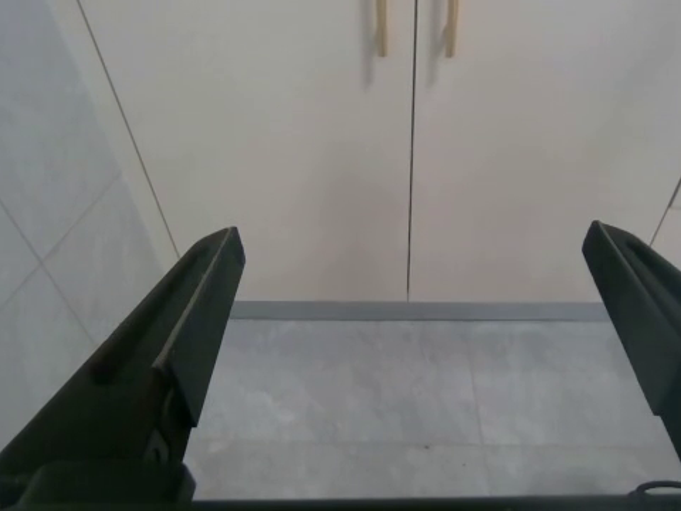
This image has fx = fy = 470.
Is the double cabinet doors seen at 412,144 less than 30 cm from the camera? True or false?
false
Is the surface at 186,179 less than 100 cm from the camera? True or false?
true
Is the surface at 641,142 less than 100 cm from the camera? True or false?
true
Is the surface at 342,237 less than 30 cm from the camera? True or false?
false
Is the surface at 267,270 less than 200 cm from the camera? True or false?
true
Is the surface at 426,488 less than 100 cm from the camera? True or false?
true
